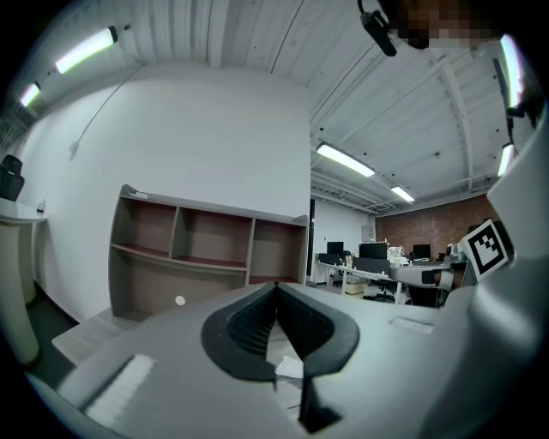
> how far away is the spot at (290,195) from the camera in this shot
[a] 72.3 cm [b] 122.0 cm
[a]
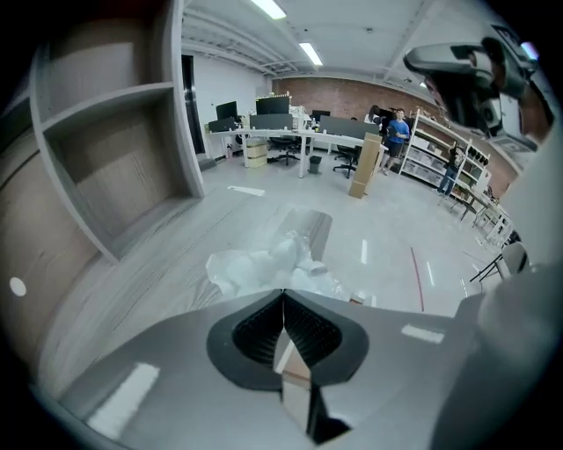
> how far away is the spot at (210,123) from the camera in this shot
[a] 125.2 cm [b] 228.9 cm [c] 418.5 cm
[b]
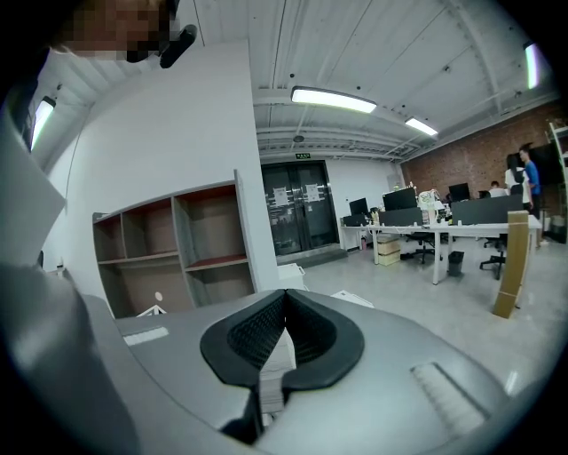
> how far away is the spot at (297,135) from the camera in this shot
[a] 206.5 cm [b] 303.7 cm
[a]
